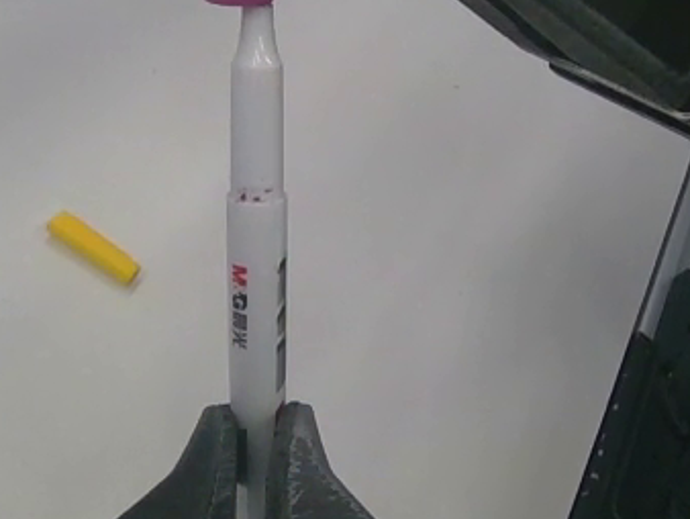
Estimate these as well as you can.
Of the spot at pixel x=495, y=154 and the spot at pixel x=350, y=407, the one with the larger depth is the spot at pixel x=495, y=154.
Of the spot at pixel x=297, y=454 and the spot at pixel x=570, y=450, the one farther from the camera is the spot at pixel x=570, y=450.
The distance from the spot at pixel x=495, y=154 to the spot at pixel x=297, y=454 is 16 inches.
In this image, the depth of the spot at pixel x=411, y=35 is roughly 21 inches.
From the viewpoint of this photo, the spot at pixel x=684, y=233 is 22 inches away.
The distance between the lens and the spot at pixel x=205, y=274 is 14 inches.
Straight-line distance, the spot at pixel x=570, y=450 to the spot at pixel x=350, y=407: 5 inches.
